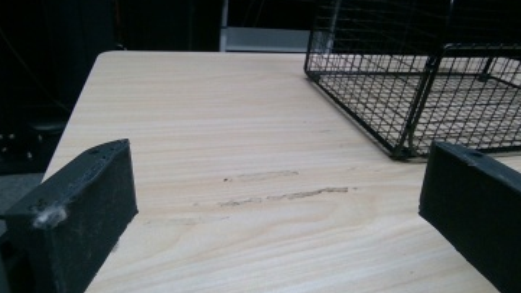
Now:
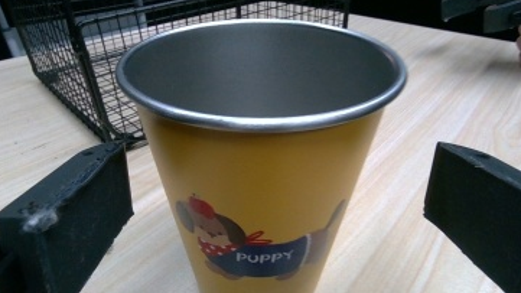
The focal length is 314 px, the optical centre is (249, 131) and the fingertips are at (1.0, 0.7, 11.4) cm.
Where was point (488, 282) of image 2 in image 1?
out of view
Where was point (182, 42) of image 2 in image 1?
out of view
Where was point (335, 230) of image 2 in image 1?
out of view
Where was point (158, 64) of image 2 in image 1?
out of view
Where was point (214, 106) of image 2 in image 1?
out of view
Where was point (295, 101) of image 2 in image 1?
out of view
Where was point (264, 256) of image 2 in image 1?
out of view
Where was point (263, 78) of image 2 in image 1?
out of view
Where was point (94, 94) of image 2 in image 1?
[416, 105]
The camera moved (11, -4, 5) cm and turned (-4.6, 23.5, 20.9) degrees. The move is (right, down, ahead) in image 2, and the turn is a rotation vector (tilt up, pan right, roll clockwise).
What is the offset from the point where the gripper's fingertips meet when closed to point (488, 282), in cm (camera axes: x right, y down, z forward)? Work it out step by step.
In image 1: out of view, so can't triangulate
Depth ≈ 15.3 cm
Right of the camera ≈ 11.8 cm
Down from the camera ≈ 7.4 cm
Offset = (right, down, depth) - fingertips = (11.8, 7.4, 15.3) - (1.0, 0.7, 11.4) = (10.8, 6.7, 3.9) cm
Would closing now pinch that exact spot? no
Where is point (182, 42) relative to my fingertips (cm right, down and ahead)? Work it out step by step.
In image 1: out of view, so can't triangulate
Depth ≈ 12.1 cm
Right of the camera = (x - centre x) × depth / focal length = (182 - 249) × 12.1 / 314 = -2.6 cm
Down from the camera = (y - centre y) × depth / focal length = (42 - 131) × 12.1 / 314 = -3.4 cm
Offset = (right, down, depth) - fingertips = (-2.6, -3.4, 12.1) - (1.0, 0.7, 11.4) = (-3.6, -4.1, 0.7) cm
Would closing now pinch that exact spot? no
